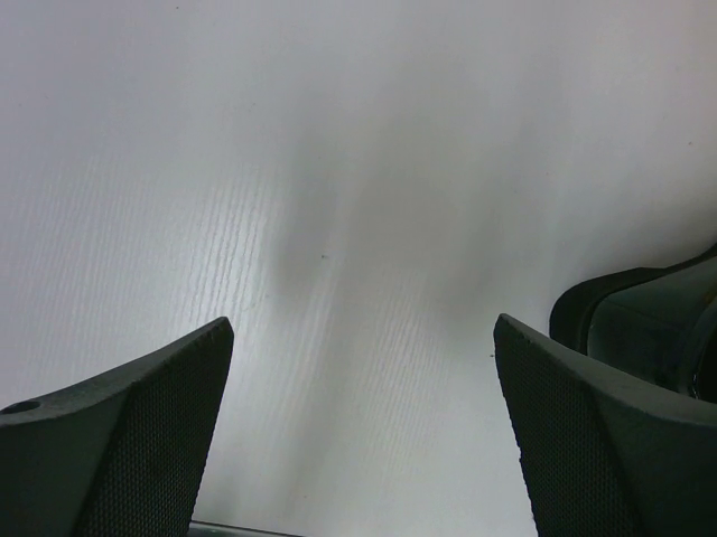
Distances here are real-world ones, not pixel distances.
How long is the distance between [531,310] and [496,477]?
0.128 m

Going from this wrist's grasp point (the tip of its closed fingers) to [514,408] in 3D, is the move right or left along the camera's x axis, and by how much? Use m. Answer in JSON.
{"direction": "right", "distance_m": 0.046}

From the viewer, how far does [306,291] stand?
0.291 metres

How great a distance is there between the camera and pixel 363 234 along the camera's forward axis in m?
0.293

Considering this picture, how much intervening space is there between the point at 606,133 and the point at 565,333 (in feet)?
0.479

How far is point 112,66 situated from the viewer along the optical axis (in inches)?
10.30

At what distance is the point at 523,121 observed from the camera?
300 millimetres

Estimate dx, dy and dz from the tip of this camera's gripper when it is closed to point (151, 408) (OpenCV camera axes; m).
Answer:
(-0.044, 0.011, -0.056)

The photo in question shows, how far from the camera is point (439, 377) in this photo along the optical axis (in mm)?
311

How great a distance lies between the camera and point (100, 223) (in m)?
0.269

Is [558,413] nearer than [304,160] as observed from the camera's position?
Yes

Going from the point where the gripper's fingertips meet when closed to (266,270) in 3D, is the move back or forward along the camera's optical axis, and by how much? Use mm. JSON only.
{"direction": "forward", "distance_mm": 137}

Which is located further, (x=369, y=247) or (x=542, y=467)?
(x=369, y=247)

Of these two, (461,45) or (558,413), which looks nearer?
(558,413)

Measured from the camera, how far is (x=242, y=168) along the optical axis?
0.278 m

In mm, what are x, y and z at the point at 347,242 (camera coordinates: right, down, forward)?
(-11, -19, 292)

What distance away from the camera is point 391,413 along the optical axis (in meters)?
0.308

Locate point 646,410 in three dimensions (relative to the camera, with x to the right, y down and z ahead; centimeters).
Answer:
(4.6, 2.3, 7.1)

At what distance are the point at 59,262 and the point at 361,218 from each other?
0.190 m

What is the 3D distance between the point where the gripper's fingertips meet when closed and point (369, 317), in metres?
0.151

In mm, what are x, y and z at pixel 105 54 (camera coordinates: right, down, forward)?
(-155, -130, 260)

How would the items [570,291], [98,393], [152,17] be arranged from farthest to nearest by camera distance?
1. [570,291]
2. [152,17]
3. [98,393]

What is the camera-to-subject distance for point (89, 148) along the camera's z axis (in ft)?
0.867

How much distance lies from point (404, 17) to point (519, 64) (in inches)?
3.29

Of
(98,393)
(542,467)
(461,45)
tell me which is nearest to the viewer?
(98,393)

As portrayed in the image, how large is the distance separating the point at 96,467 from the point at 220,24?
271mm

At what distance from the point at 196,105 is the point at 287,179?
0.071 metres
